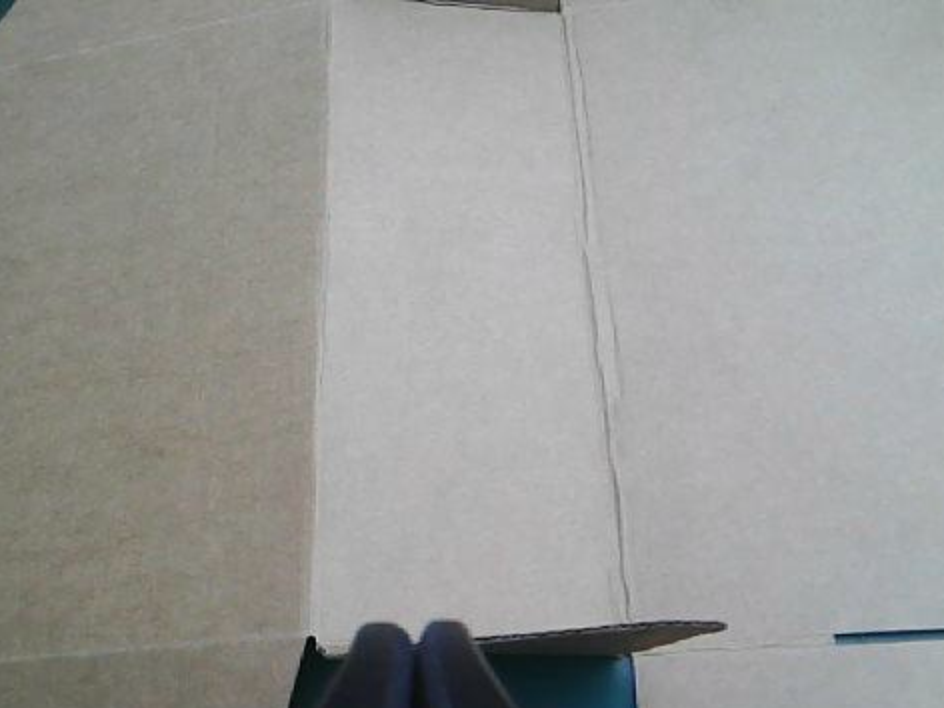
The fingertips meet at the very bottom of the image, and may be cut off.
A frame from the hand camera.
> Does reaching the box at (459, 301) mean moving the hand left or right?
Right, judging by the image.
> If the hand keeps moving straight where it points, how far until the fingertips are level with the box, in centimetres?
Something like 25.9 cm.
